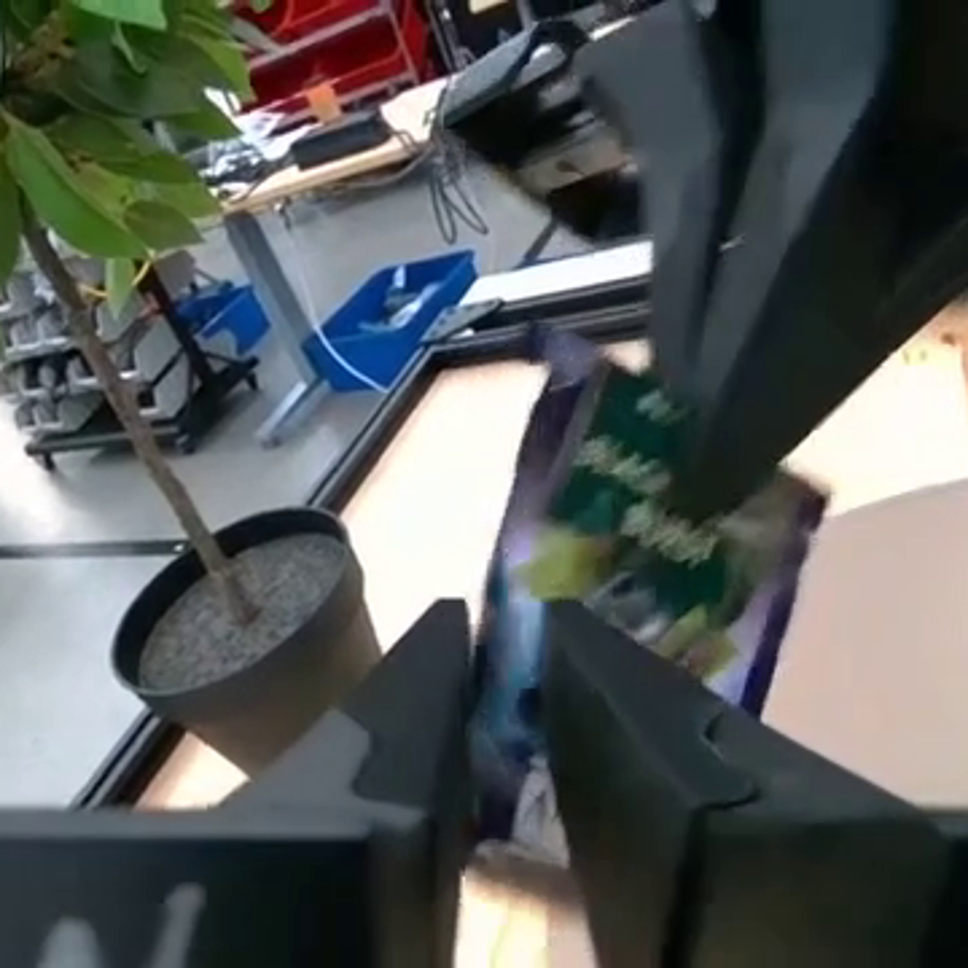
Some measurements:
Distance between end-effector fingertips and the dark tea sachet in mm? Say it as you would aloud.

thirty-one millimetres

